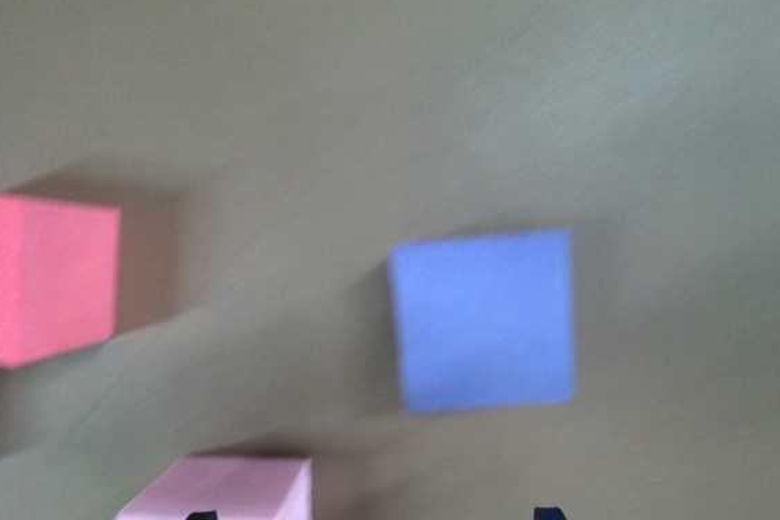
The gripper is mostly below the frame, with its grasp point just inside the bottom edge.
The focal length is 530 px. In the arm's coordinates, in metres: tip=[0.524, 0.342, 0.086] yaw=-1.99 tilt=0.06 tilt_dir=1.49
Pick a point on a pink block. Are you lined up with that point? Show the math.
Pink block: at (41, 253)
Going straight down, the gripper lands at: (398, 425)
Error right in the image ~ -0.130 m
Error up in the image ~ 0.082 m
Image right, in the arm's axes = (cos(yaw), sin(yaw)) = (cos(-1.99), sin(-1.99)) = (-0.407, -0.913)
Image up, in the arm's axes = (-sin(yaw), cos(yaw)) = (0.913, -0.407)
Move = error right * image right + error up * image up = -0.130 * (-0.407, -0.913) + 0.082 * (0.913, -0.407) = (0.128, 0.085) m
New position = tip + move = (0.524, 0.342) + (0.128, 0.085) = (0.652, 0.427) m
Distance to move = sqrt(0.128**2 + 0.085**2) = 0.154 m
Lined up (within 0.02 m)? 0.154 >= 0.02, so no
